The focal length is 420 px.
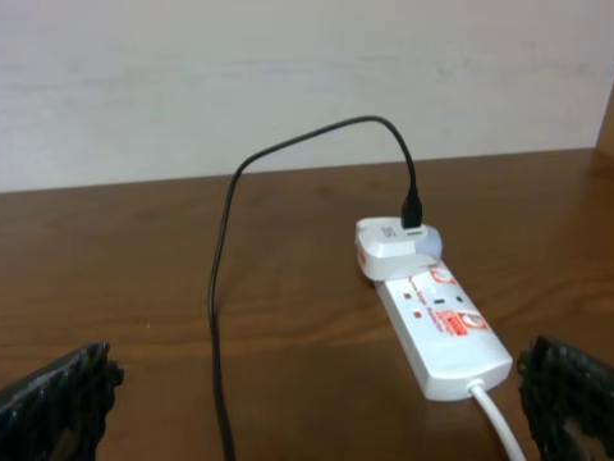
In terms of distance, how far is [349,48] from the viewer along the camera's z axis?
1.806 ft

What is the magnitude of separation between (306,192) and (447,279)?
0.252 metres

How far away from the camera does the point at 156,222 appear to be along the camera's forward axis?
0.505 meters

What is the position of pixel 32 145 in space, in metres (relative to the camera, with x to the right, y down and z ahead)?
(-0.372, -0.115, 0.560)

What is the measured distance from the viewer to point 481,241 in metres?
0.438

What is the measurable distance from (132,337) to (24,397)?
29.3 centimetres

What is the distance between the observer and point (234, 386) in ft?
0.966

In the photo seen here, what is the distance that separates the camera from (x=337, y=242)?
0.447 m

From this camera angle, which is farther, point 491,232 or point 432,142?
point 432,142

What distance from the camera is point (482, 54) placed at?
1.898 ft

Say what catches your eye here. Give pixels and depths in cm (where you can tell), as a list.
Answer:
- cable (212, 296)
- socket (435, 322): 30.5 cm

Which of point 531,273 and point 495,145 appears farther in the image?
point 495,145

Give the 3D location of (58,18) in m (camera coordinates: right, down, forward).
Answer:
(-0.297, -0.253, 0.491)

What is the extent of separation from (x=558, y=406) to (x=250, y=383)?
24.3 centimetres

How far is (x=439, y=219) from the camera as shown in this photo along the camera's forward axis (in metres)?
0.478

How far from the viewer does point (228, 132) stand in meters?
0.586

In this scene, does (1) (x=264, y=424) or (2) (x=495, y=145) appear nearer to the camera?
(1) (x=264, y=424)

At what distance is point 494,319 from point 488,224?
15.7 cm
